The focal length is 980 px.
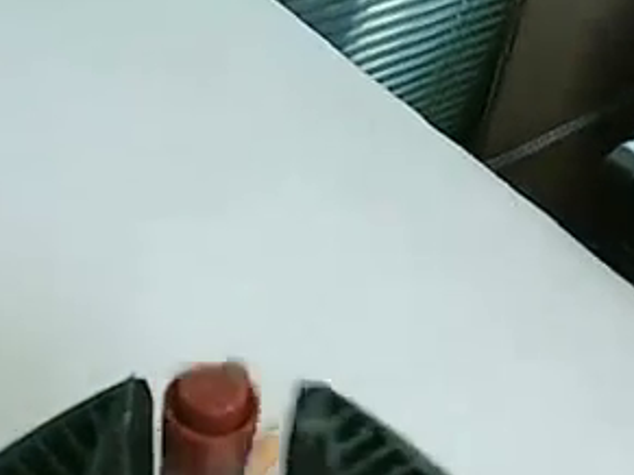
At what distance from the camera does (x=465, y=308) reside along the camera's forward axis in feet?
1.681

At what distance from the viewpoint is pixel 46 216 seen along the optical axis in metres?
0.488

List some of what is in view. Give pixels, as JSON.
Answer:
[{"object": "red-capped pen", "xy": [208, 473]}]

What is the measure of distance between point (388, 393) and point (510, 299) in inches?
3.90

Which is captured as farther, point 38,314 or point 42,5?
point 42,5

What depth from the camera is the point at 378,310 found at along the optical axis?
497 millimetres

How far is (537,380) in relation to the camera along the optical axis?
490 mm

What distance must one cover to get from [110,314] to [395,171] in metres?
0.201

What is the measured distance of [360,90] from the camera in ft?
2.042

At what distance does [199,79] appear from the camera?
59.4 cm

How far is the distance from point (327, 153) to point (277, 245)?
0.278 feet

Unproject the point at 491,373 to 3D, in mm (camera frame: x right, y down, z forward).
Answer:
(84, 66, 485)

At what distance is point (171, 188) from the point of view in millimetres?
523

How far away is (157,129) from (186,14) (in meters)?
0.118

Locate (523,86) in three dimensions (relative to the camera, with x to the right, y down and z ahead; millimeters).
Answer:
(282, -208, 1397)

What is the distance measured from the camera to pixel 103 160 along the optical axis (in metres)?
0.527
